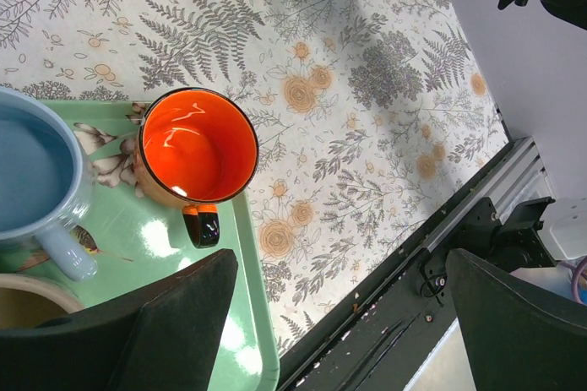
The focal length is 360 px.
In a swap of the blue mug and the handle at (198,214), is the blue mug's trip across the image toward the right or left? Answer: Right
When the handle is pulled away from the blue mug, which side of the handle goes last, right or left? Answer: Left
